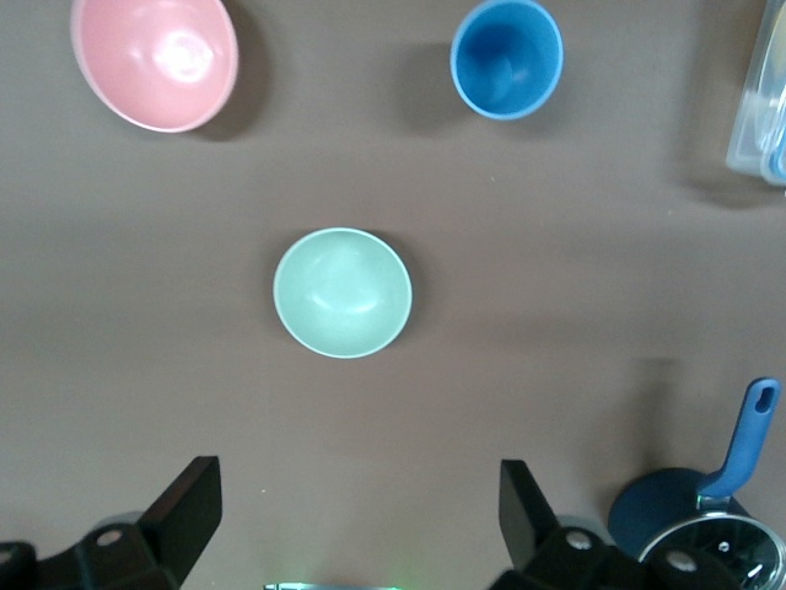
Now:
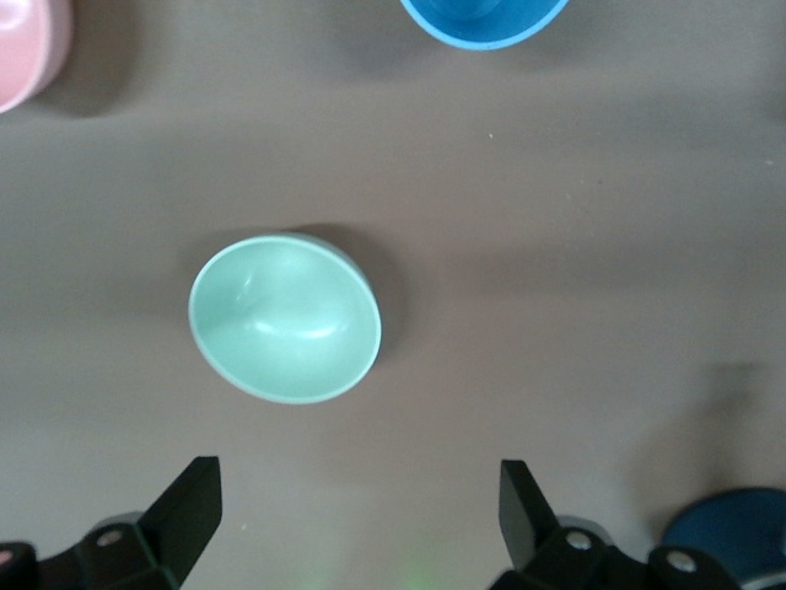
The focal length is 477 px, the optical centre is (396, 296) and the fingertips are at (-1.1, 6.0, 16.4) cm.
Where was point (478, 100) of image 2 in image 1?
[486, 153]
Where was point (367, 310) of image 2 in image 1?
[403, 291]
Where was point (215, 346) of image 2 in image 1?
[284, 307]
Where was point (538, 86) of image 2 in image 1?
[526, 149]
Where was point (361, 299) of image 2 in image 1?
[400, 282]
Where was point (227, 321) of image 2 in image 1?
[296, 291]
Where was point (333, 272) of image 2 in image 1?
[380, 262]
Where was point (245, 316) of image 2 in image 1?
[307, 290]
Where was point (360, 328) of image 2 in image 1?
[394, 306]
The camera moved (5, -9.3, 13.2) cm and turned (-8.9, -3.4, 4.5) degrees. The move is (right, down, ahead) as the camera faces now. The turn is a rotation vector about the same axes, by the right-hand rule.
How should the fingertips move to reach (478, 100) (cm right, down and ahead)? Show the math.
In image 1: (486, 153)
Lens distortion: small
Without the rotation = (486, 153) rotated by (8.9, 3.4, -4.5) degrees = (507, 57)
Shift in y = 57 - 100 = -43 px
Pixels from centre = 57 - 296 = -239 px
Depth = (focal length × move down - pixels from centre × move ahead) / shift = (477 × (-9.3) - (-239) × 13.2) / (-43) = (-4436.1 - (-3154.8)) / (-43) = -1281.3 / (-43) = 29.8 cm
Right of the camera ≈ 5.2 cm
Down from the camera ≈ -12.4 cm
From the fingertips = (right, down, depth) - fingertips = (5.2, -12.4, 29.8) - (-1.1, 6.0, 16.4) = (6.3, -18.4, 13.4) cm
Between the fingers? no
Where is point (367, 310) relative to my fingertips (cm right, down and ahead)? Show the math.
In image 1: (403, 291)
Lens distortion: small
Without the rotation = (403, 291) rotated by (8.9, 3.4, -4.5) degrees = (428, 214)
Shift in y = 214 - 310 = -96 px
Pixels from centre = 214 - 296 = -82 px
Depth = (focal length × move down - pixels from centre × move ahead) / shift = (477 × (-9.3) - (-82) × 13.2) / (-96) = (-4436.1 - (-1082.4)) / (-96) = -3353.7 / (-96) = 34.9 cm
Right of the camera = (x - centre x) × depth / focal length = (367 - 396) × 34.9 / 477 = -2.1 cm
Down from the camera = (y - centre y) × depth / focal length = (310 - 296) × 34.9 / 477 = 1.0 cm
From the fingertips = (right, down, depth) - fingertips = (-2.1, 1.0, 34.9) - (-1.1, 6.0, 16.4) = (-1.0, -5.0, 18.5) cm
Between the fingers? no
